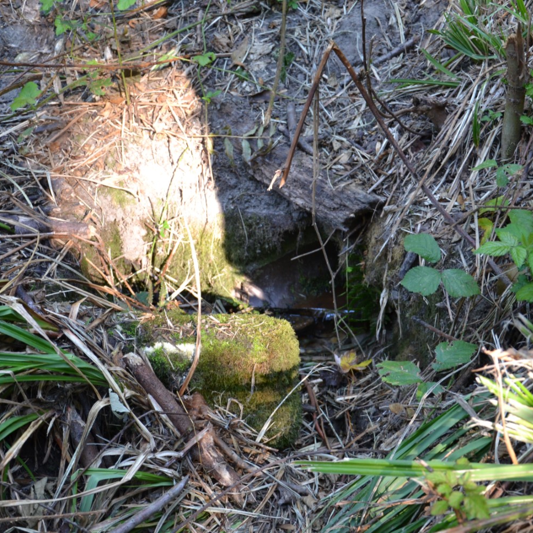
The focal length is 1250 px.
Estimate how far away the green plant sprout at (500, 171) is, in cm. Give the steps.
Edges: (476, 166), (506, 185)
Real size ≈ 4.6 cm
Apparent size = sqrt((506 - 476)^2 + (185 - 166)^2) = 36 px
Depth = focal length * real size / apparent size = 1250 * 4.6 / 36 = 159.7 cm
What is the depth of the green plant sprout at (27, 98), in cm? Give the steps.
Edges: (34, 81), (13, 110)
Real size ≈ 5.2 cm
Apparent size = sqrt((34 - 13)^2 + (110 - 81)^2) = 36 px
Depth = focal length * real size / apparent size = 1250 * 5.2 / 36 = 180.6 cm
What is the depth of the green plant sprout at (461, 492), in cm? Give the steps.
Edges: (430, 509), (489, 509)
Real size ≈ 6.3 cm
Apparent size = 489 - 430 = 59 px
Depth = focal length * real size / apparent size = 1250 * 6.3 / 59 = 133.5 cm
